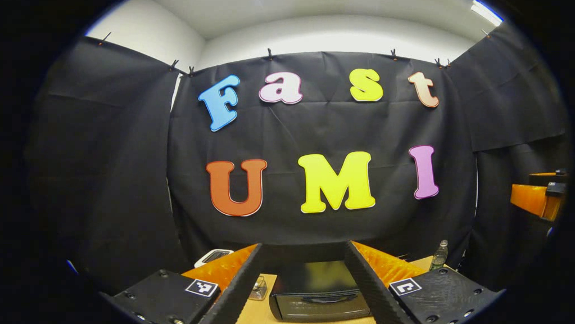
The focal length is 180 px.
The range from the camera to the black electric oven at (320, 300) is two hundred ninety-one millimetres.
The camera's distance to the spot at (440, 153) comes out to six hundred sixty-seven millimetres.
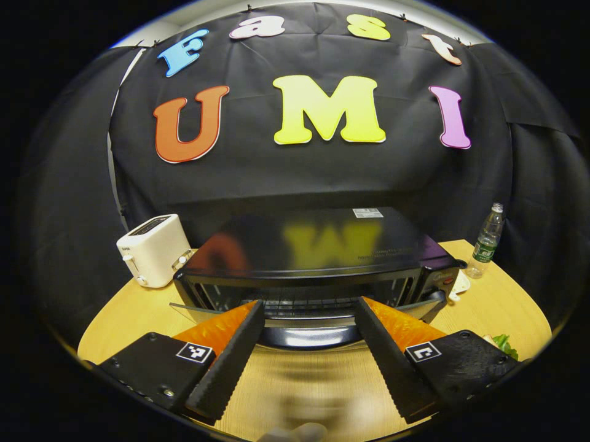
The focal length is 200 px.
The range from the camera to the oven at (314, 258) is one hundred eighty-nine millimetres.
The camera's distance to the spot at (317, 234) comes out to two hundred forty-four millimetres.
